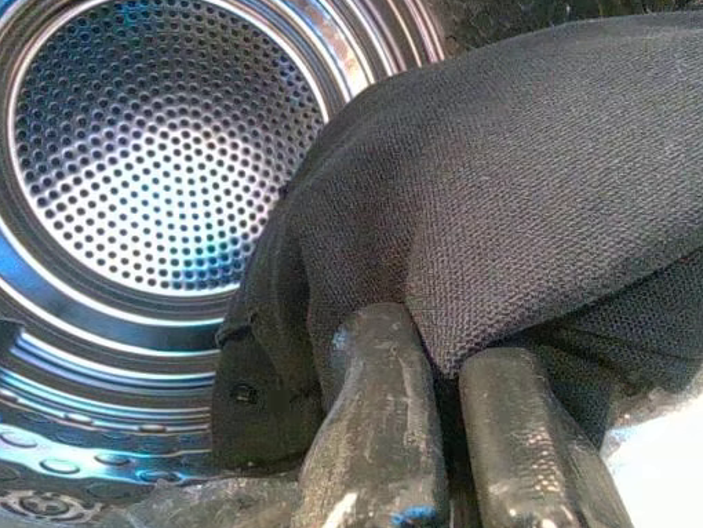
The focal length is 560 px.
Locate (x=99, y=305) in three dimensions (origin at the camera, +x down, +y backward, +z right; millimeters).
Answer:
(41, -565, -246)

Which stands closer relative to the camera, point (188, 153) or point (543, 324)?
point (543, 324)

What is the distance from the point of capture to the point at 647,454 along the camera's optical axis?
0.106 m

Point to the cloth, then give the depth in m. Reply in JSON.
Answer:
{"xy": [557, 184], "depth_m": 0.089}

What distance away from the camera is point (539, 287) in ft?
0.263

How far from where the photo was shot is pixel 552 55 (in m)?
0.109

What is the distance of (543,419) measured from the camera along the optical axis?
63mm

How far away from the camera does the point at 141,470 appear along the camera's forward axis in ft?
1.601

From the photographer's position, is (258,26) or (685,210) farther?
(258,26)

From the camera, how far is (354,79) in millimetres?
631

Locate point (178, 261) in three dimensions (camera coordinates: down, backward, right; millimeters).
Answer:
(-2, -599, -180)

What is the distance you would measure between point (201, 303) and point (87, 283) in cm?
11.0

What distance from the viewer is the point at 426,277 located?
9.0 centimetres

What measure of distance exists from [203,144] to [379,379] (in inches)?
22.77

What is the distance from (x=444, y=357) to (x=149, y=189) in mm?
564

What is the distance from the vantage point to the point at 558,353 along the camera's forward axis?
87 millimetres

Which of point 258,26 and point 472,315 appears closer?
point 472,315

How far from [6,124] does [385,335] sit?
1.871 feet
